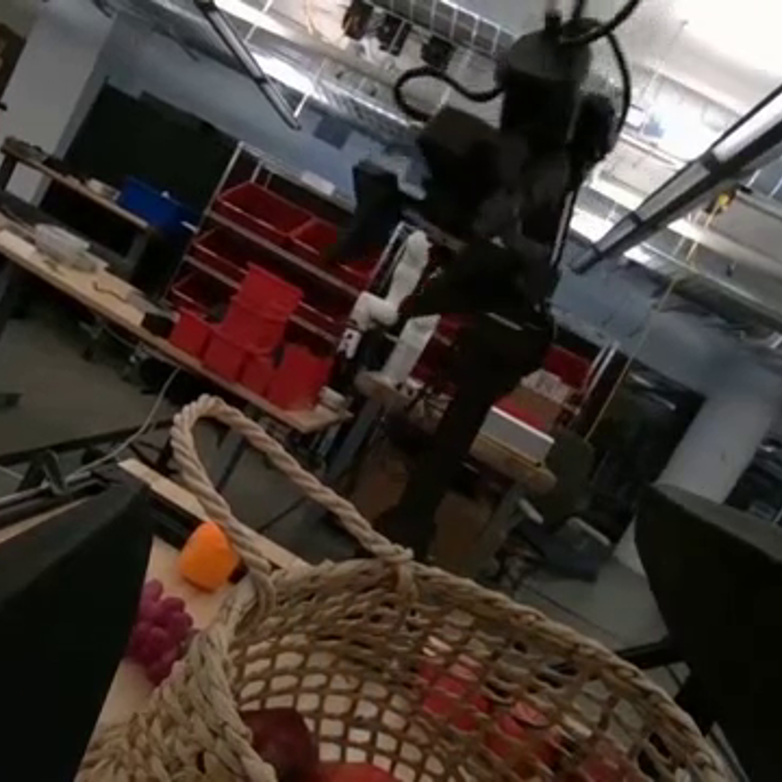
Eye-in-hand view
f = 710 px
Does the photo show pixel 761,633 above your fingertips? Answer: No.
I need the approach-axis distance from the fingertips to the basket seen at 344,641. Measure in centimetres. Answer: That'd be 28.3 centimetres.
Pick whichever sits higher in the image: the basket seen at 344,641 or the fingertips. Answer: The fingertips are higher in the image.
